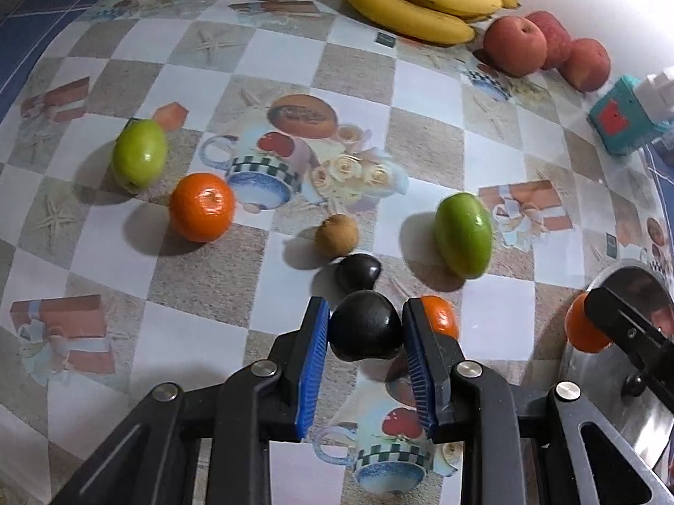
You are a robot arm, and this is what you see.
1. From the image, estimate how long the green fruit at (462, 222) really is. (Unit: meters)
Looks like 0.055 m.
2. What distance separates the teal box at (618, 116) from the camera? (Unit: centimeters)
The teal box at (618, 116) sits about 30.4 cm away.
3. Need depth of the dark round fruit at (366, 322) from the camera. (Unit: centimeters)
It's about 11.1 cm away.
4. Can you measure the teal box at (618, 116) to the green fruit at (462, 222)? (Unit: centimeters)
Around 30.6 cm.
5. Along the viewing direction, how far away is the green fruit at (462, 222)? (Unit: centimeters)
The camera is 19.8 cm from the green fruit at (462, 222).
